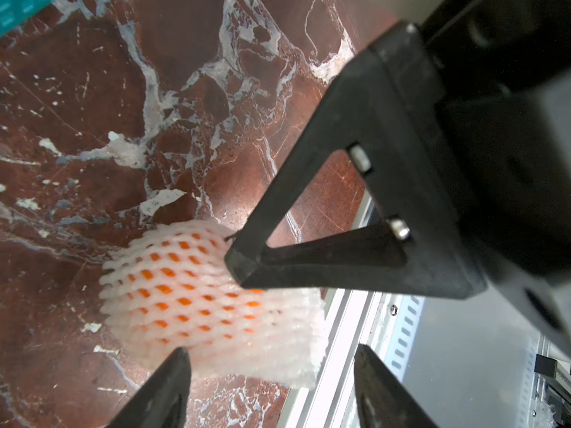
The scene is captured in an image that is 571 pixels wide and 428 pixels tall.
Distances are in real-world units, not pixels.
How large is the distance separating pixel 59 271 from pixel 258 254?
11.0 centimetres

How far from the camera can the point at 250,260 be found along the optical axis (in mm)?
101

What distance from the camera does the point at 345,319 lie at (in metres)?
0.240

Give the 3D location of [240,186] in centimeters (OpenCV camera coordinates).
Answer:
(-3.3, -1.9, 18.5)

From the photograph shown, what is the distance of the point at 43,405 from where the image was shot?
12.3 cm

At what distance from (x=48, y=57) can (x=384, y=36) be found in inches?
6.40

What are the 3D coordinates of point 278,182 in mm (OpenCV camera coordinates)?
(-3, -9, 84)

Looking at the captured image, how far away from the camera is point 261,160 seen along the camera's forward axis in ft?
0.639

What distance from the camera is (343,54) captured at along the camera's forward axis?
0.246m

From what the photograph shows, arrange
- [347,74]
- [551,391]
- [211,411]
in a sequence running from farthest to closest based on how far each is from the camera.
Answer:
[551,391] > [211,411] > [347,74]

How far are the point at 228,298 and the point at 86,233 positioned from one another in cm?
8.9

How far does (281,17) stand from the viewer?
0.681 feet

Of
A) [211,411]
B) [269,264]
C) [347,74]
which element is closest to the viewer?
[347,74]

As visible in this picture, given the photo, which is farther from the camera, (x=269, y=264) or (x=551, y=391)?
(x=551, y=391)

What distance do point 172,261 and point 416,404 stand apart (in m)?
0.098

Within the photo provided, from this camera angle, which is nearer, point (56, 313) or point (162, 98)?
point (56, 313)

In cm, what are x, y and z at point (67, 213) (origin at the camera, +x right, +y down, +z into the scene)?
(-11.4, 0.0, 13.0)

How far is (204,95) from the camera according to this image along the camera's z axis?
0.562ft

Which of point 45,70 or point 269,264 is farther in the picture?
point 45,70

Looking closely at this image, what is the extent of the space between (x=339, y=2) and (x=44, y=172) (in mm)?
266

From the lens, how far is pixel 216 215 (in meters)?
0.174

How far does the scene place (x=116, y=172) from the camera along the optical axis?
0.142m

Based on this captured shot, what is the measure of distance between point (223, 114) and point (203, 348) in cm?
13.8
